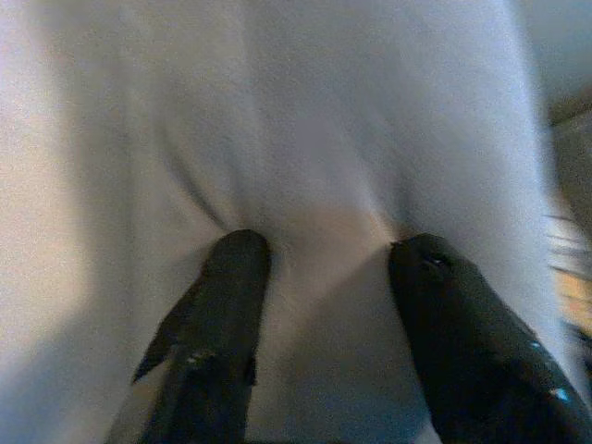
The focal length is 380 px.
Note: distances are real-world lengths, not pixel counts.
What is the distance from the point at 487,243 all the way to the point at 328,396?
0.057 meters

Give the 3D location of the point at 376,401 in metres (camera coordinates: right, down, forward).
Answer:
(0.018, 0.042, 0.087)

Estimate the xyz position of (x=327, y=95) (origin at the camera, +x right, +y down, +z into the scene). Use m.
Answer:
(0.008, -0.033, 0.099)

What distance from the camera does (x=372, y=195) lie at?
0.100 metres

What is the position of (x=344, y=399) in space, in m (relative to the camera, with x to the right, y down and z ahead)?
(0.011, 0.042, 0.090)

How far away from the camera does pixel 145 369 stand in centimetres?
6.3

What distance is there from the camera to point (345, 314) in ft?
0.310

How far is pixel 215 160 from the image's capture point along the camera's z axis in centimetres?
10.1

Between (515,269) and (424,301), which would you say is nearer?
(424,301)

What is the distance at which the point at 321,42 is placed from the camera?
96mm

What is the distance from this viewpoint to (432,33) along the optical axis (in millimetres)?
97

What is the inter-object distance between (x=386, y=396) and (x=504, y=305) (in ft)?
0.115

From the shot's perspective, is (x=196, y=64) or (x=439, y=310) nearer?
(x=439, y=310)

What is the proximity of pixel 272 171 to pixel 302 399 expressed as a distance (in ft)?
0.190

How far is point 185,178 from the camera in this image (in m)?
0.103

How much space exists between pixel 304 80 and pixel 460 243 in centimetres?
6.0

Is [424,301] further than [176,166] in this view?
No

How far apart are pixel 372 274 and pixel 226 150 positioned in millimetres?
50

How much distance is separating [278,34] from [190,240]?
5.9cm

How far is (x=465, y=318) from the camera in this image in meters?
0.067

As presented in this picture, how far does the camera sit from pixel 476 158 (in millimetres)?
101
